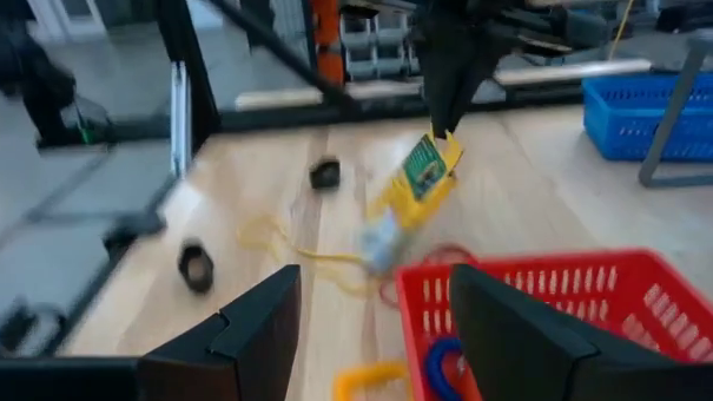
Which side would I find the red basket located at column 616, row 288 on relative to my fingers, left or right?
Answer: right
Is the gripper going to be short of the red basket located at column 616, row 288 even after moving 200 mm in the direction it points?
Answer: no
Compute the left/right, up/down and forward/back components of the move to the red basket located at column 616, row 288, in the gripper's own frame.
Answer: right: 162 mm; down: 69 mm; forward: 107 mm
